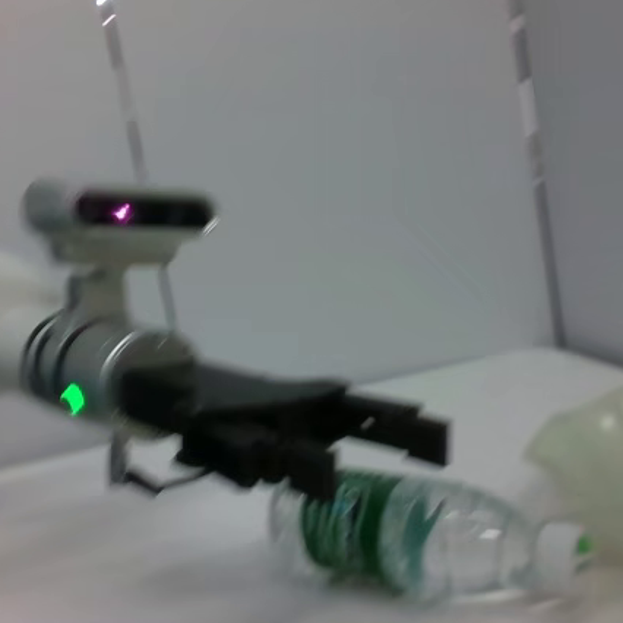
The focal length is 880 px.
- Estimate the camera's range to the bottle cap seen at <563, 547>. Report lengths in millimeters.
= 425
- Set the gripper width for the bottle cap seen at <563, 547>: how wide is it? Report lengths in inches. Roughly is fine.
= 1
